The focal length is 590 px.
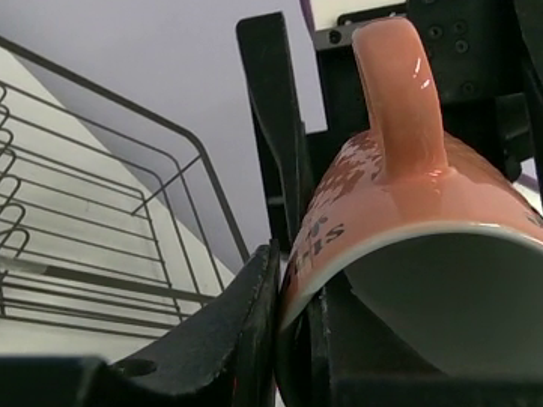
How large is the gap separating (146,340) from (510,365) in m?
0.497

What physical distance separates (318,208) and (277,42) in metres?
0.125

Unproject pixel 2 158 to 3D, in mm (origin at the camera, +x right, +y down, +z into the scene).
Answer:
(-269, -46, 613)

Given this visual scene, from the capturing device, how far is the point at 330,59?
0.262 metres

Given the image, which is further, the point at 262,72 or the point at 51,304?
the point at 51,304

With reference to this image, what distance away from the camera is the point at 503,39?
23.4cm

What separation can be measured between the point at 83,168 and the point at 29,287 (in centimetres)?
21.9

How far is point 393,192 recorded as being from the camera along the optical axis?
11.4 cm

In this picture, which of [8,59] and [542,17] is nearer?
[542,17]

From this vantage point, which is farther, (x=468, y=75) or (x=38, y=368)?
(x=468, y=75)

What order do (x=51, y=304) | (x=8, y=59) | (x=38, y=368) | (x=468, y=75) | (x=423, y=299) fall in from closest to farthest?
(x=38, y=368), (x=423, y=299), (x=468, y=75), (x=51, y=304), (x=8, y=59)

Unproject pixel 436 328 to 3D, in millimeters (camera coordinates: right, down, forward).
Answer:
(41, 31, 145)

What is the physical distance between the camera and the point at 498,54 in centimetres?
23.5

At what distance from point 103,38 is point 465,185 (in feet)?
2.420

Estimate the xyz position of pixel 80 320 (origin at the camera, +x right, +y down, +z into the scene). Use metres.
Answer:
(-0.170, 0.105, 0.546)

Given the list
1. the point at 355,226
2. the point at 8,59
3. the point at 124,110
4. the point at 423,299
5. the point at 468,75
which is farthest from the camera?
the point at 124,110

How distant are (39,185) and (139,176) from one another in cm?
18.3

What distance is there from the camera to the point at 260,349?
4.20 inches

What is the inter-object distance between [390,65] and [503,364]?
0.244 ft

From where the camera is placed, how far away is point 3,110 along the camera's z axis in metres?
0.666

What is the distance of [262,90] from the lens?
9.11 inches

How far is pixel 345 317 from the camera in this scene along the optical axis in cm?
9.7

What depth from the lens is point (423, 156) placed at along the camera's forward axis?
11.7 cm
